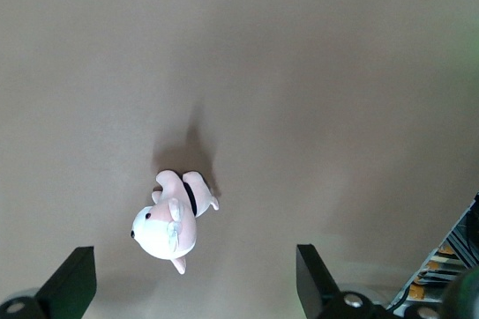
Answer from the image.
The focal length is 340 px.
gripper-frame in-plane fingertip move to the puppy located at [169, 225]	6.7 centimetres left, then 15.4 centimetres down.
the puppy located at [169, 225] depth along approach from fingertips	39.7 centimetres.
